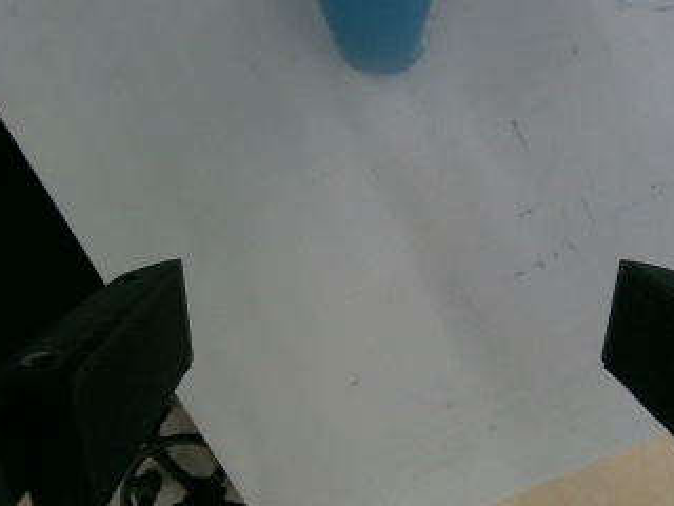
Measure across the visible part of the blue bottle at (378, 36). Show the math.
Actual span ≈ 3.9 cm
Opposite edges: (333, 36), (426, 36)
Span in pixels = 426 - 333 = 93 px
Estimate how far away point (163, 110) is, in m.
0.241
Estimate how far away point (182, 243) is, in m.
0.254
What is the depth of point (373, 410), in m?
0.260
